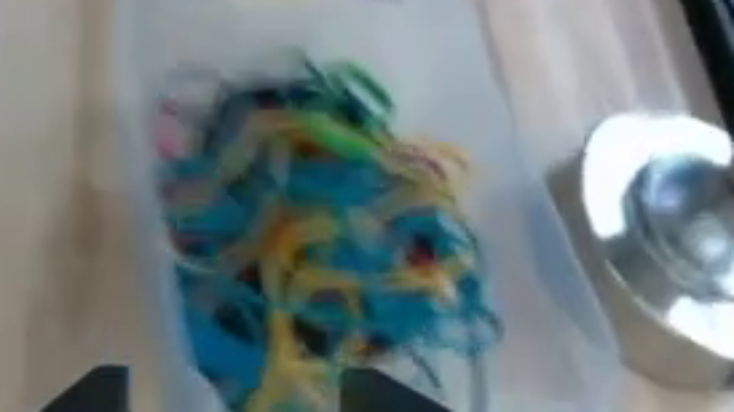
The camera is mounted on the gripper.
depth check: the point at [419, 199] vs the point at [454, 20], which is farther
The point at [454, 20]
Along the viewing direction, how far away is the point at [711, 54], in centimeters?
55.3 centimeters
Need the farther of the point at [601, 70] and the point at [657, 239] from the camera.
The point at [601, 70]
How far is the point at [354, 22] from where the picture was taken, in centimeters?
45.8 centimeters
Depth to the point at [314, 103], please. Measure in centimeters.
36.0 centimeters
